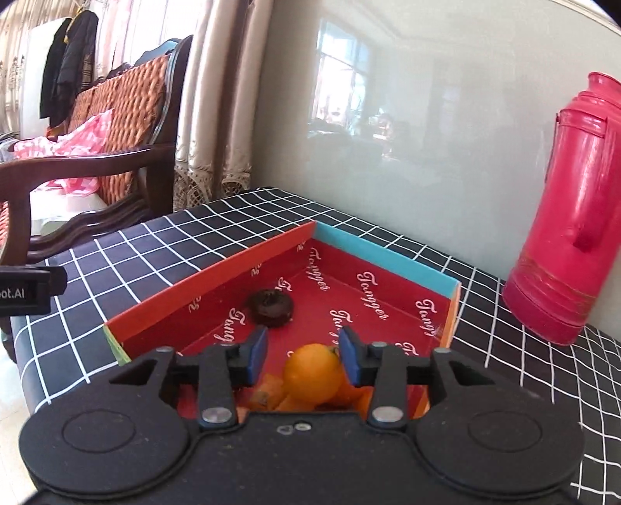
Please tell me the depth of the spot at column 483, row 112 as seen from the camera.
From the viewpoint of this photo, the spot at column 483, row 112 is 347 mm away.
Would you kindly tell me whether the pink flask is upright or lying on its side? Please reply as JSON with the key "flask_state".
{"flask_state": "upright"}
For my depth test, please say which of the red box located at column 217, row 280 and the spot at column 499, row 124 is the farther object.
Checking the red box located at column 217, row 280 against the spot at column 499, row 124, the farther from the camera turns out to be the spot at column 499, row 124.
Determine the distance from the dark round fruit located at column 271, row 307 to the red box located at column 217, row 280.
Measured in 3D, the distance from the dark round fruit located at column 271, row 307 to the red box located at column 217, row 280 is 50 mm.
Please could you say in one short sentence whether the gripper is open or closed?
The gripper is open.
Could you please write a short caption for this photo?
Robot gripper reaching toward a box of fruit
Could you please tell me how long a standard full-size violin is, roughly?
About 60 cm
